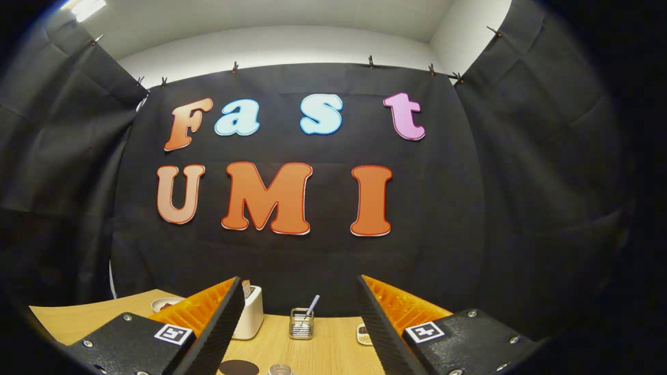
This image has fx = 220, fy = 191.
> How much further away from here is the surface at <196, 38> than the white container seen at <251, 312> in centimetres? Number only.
115.3
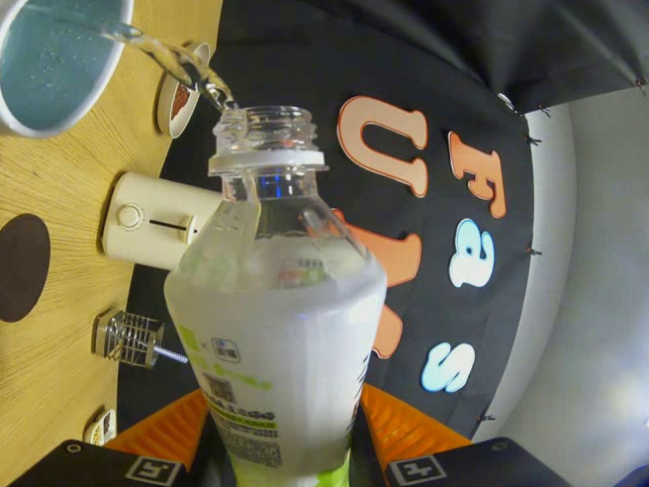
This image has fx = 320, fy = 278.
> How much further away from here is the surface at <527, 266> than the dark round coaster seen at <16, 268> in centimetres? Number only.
101.8
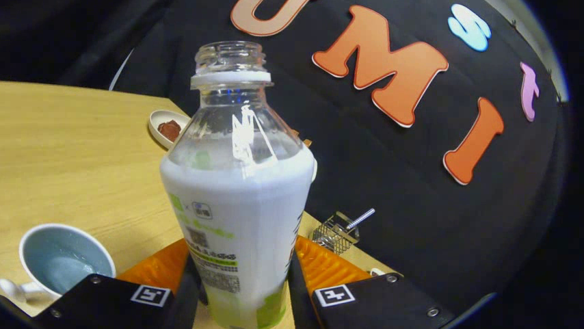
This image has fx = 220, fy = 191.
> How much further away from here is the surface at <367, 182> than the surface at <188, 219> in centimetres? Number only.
51.7
